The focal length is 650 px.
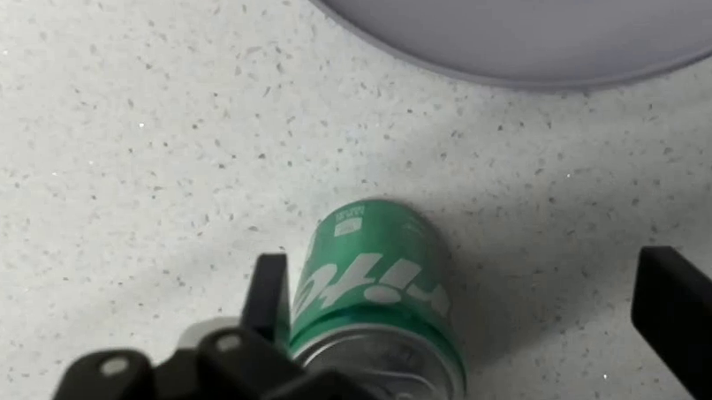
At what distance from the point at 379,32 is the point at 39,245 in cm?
17.3

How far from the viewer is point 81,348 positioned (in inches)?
11.68

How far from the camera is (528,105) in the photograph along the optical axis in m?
0.257

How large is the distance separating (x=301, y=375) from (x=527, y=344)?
21.3cm

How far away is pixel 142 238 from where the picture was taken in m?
0.278

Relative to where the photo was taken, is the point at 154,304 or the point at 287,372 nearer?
the point at 287,372

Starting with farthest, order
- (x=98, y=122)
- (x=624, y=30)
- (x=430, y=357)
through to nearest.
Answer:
(x=98, y=122), (x=624, y=30), (x=430, y=357)

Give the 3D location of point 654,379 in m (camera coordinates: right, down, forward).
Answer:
(0.135, 0.081, 0.296)

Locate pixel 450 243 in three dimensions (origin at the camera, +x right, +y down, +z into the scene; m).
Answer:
(0.040, 0.018, 0.276)

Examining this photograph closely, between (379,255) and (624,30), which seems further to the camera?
(624,30)

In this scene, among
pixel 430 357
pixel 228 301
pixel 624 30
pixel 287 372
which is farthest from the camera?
pixel 228 301

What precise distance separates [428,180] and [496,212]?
32 mm

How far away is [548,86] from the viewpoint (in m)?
0.239

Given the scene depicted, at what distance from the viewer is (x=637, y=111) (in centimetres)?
25.6

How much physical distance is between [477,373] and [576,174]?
10.1 cm

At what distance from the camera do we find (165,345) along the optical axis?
29.6 cm

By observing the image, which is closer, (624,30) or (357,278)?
(357,278)

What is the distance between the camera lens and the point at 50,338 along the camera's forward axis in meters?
0.295

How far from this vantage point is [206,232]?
27.6 centimetres

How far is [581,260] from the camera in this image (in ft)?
0.910

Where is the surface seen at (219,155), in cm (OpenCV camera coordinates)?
(-5.6, -1.8, 26.5)

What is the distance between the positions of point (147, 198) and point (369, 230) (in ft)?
0.327

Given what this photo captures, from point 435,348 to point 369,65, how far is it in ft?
0.386
